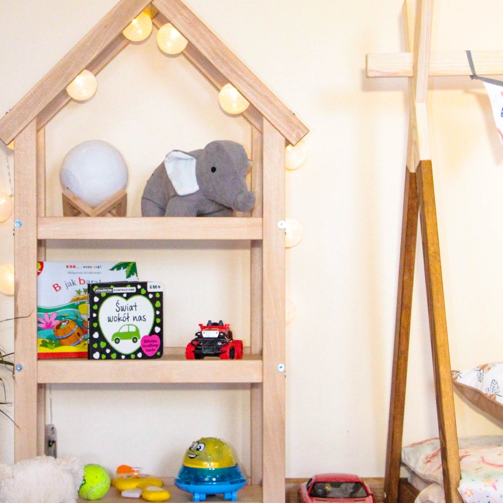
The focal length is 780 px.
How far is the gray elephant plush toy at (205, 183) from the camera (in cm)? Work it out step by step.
Opposite edges: (141, 197), (255, 197)
Actual size: about 29.2 cm
Apparent size = 255 - 141 = 114 px
Depth = focal length * actual size / apparent size = 780 * 29.2 / 114 = 199.8 cm
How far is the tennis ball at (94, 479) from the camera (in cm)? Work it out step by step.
Opposite edges: (94, 464), (94, 500)
Actual size: about 9.4 cm
Apparent size = 500 - 464 = 36 px
Depth = focal length * actual size / apparent size = 780 * 9.4 / 36 = 203.7 cm
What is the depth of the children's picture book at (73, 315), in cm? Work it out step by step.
Opposite edges: (37, 277), (137, 277)
Actual size: about 27.7 cm
Apparent size = 137 - 37 = 100 px
Depth = focal length * actual size / apparent size = 780 * 27.7 / 100 = 216.1 cm
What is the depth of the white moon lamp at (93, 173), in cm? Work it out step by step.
Opposite edges: (59, 173), (128, 173)
Actual size: about 17.8 cm
Apparent size = 128 - 59 = 69 px
Depth = focal length * actual size / apparent size = 780 * 17.8 / 69 = 201.2 cm
